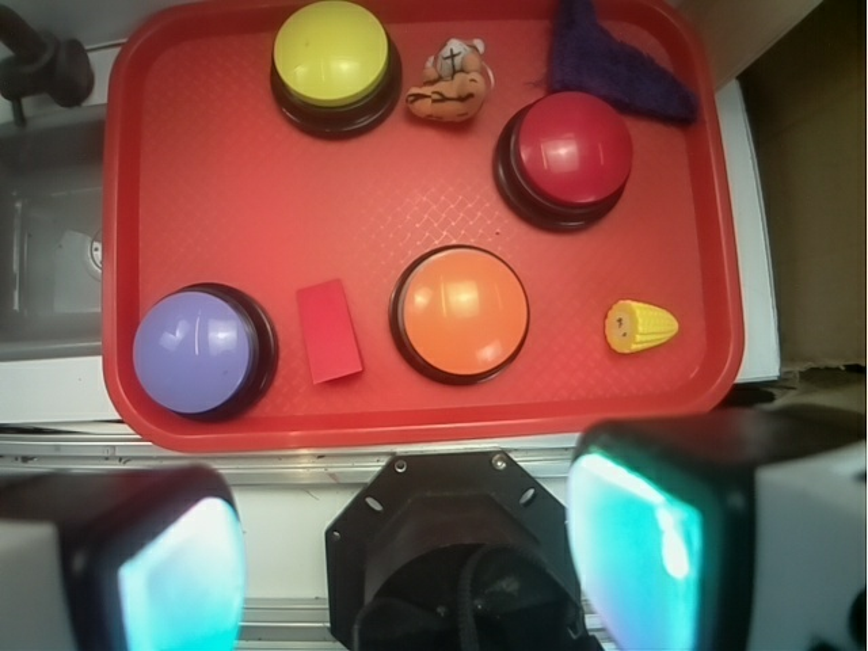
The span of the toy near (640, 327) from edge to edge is 1.2 in.
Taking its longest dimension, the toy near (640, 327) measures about 1.8 in.
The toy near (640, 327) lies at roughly 10.6 in from the camera.
